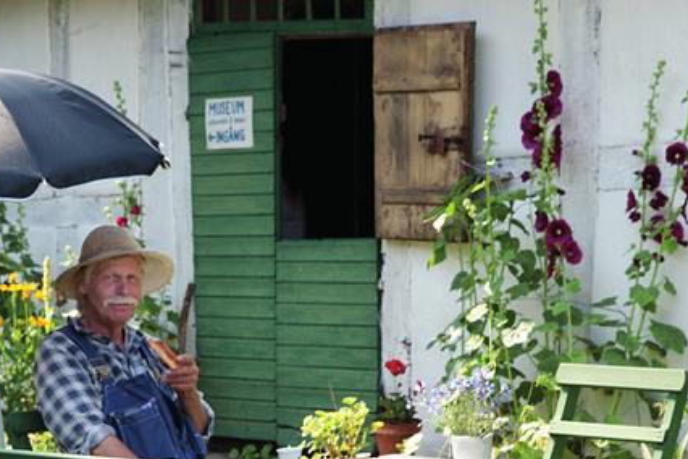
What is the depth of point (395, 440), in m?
7.844
